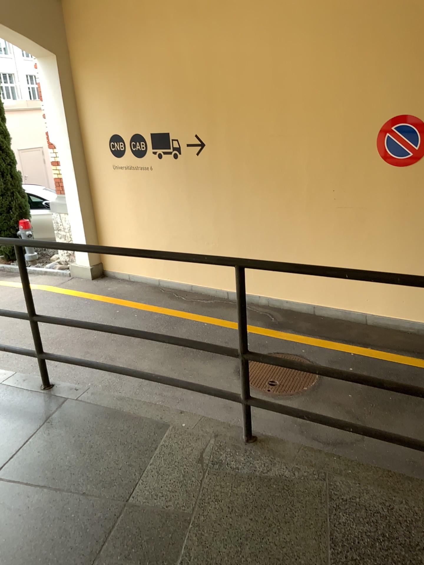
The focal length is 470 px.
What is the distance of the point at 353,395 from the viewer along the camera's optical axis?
4.00 m

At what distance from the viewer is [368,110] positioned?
487 cm

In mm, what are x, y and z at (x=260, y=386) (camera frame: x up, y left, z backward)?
(-1020, -459, -4359)

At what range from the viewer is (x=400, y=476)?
2043mm

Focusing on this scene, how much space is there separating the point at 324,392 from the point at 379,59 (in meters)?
3.24

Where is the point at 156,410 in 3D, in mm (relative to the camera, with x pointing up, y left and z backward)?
(-744, 301, -2605)

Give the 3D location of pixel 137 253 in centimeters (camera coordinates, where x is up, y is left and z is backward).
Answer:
(11, 36, -226)

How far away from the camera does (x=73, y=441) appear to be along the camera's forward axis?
2.37m

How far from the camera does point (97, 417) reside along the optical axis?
255cm

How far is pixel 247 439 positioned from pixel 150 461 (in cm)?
48

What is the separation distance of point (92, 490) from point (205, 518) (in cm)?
53

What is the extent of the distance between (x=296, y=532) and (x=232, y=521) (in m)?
0.25

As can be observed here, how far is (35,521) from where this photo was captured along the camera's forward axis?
1.92 m

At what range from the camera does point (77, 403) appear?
269 centimetres

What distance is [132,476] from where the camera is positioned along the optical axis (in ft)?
6.95

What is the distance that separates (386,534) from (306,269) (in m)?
1.06

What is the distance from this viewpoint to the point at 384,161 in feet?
15.8
